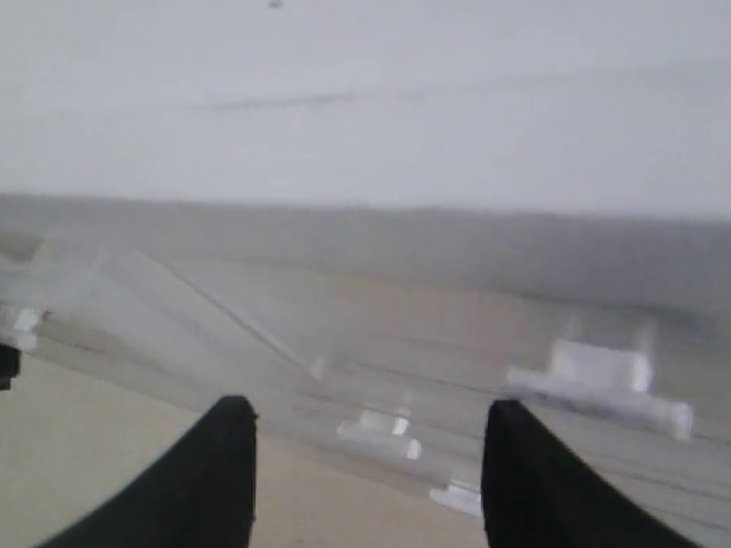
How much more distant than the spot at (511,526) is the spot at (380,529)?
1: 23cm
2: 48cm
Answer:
1: 23cm
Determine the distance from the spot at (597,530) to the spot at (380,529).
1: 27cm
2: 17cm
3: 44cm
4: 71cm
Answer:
1: 27cm
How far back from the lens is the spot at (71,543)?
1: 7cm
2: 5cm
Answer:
1: 7cm
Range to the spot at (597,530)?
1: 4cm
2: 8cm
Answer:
2: 8cm
